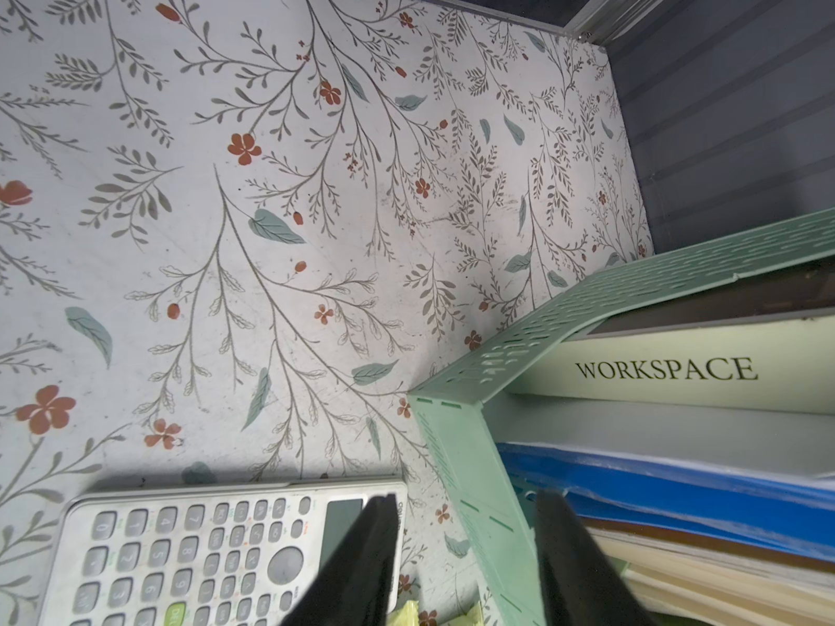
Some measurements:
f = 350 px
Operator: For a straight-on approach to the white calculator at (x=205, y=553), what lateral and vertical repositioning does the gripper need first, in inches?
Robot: It needs 5.2 inches left and 3.9 inches down.
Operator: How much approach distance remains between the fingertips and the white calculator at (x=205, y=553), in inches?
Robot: Around 1.8 inches forward.
